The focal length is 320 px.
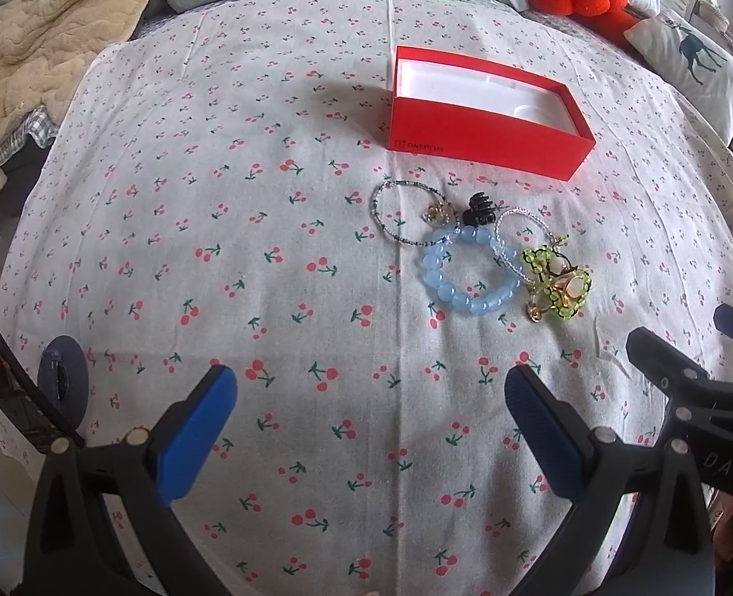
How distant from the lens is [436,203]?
22.3 cm

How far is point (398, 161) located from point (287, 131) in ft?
0.324

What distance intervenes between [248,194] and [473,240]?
16.6cm

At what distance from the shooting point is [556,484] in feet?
0.211

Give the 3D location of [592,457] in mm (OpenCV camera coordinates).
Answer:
(55, 40, 56)

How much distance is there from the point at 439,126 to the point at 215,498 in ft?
0.953

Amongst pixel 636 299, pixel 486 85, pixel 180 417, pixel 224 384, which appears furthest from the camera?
pixel 486 85

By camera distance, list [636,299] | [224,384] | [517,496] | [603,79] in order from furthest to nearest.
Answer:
[603,79] → [636,299] → [517,496] → [224,384]

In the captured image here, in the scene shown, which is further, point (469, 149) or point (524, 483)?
point (469, 149)

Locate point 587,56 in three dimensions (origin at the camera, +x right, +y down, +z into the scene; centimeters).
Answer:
(40.0, -42.4, 34.0)

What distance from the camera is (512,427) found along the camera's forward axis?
15.6 centimetres

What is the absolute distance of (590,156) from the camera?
260 millimetres

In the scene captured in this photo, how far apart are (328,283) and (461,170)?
0.147m

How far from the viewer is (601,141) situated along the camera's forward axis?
0.268m

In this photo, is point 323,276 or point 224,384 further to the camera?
point 323,276

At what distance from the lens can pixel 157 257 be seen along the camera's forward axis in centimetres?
19.4

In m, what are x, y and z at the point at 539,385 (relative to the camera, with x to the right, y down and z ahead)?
(0.055, 0.029, 0.089)

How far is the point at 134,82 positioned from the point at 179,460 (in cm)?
55.7

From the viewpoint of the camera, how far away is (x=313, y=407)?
161 millimetres

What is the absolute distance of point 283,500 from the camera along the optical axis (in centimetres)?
13.9

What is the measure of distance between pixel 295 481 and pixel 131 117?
0.436 metres

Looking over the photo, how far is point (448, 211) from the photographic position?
0.727ft

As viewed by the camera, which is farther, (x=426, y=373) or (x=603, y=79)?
(x=603, y=79)
